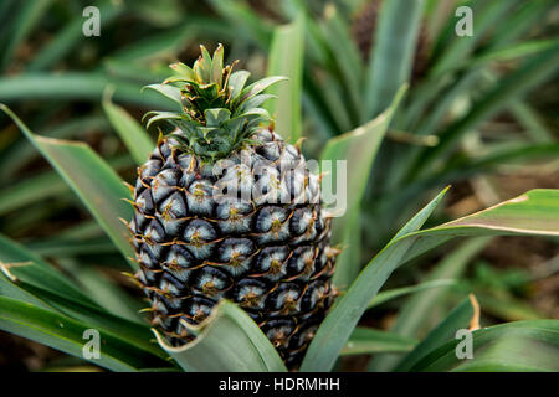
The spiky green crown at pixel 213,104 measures 0.08m across.
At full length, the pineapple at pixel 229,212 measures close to 0.21m.
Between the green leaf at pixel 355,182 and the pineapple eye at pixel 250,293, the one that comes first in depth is the pineapple eye.
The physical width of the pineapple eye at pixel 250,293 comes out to 0.02m.
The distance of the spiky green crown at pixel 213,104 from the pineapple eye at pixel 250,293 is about 0.12m.
